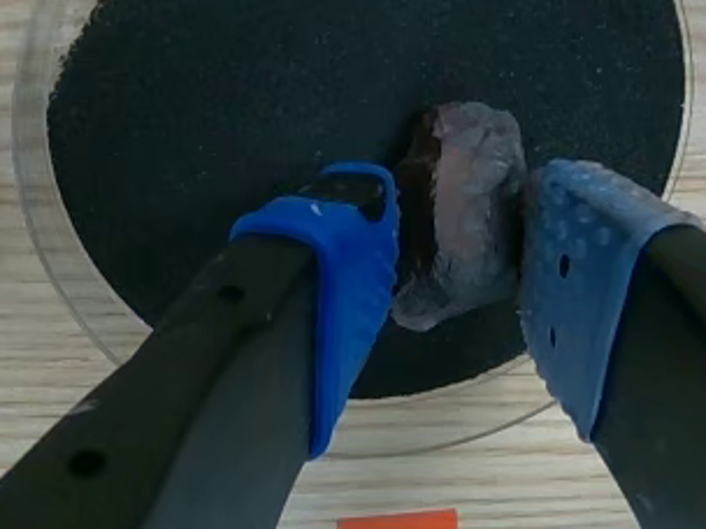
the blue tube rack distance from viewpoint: Not in the image.
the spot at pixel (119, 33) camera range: 0.113 meters.
